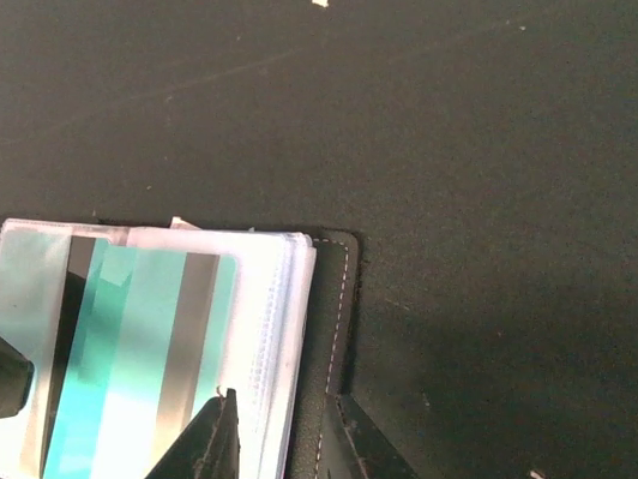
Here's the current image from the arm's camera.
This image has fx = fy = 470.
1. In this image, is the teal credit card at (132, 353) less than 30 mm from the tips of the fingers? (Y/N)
N
